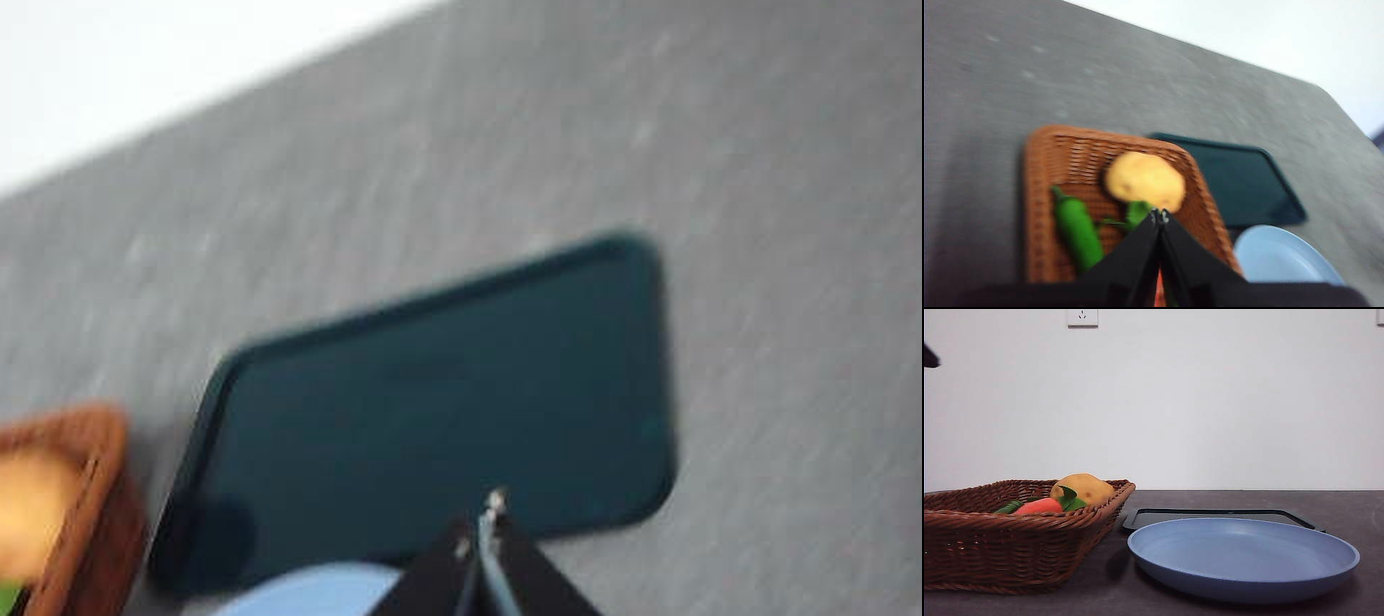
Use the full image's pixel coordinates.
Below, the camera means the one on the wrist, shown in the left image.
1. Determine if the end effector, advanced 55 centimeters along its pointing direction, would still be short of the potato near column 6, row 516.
Nope
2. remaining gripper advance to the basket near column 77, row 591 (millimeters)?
240 millimeters
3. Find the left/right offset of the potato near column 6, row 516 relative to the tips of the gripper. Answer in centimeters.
Left: 22.1 centimeters
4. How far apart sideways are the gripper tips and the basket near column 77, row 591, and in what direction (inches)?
Left: 7.1 inches
